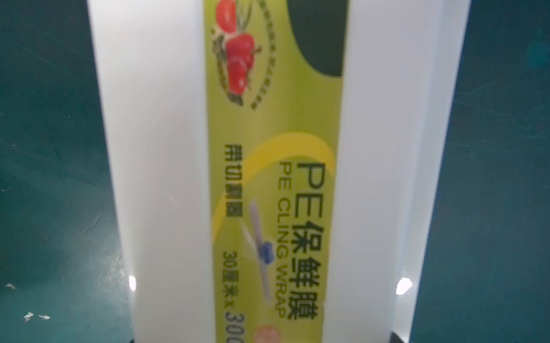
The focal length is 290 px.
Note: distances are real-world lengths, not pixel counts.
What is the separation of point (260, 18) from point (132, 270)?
0.066m

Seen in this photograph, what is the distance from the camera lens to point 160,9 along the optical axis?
6.4 centimetres

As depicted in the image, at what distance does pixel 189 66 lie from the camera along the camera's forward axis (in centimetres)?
6.6

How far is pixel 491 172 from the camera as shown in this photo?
177 millimetres

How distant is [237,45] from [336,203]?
0.042m

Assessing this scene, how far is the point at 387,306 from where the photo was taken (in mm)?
82

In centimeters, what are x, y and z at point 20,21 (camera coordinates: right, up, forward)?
(-12.2, 6.6, 13.6)

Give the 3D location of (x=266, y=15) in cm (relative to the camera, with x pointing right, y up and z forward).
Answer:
(-0.2, 3.1, 6.6)

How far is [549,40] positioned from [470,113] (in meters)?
0.049

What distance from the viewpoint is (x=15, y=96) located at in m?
0.142

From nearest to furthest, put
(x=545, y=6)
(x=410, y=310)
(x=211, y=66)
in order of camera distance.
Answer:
(x=211, y=66) → (x=545, y=6) → (x=410, y=310)

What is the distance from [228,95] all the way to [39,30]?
13.3 centimetres

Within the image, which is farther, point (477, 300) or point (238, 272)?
point (477, 300)

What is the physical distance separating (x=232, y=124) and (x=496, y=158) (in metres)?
0.172

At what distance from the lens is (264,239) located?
7.5cm

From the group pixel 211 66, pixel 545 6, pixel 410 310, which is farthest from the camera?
pixel 410 310

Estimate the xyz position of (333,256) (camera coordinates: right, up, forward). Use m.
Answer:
(0.015, -0.021, 0.078)

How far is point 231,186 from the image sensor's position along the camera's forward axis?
0.072m

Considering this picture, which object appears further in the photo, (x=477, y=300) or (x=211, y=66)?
(x=477, y=300)

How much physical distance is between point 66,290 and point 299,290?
0.534 ft

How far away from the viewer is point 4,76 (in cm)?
13.9

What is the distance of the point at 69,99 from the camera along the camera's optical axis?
14.5cm

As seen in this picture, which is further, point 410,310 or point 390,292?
point 410,310
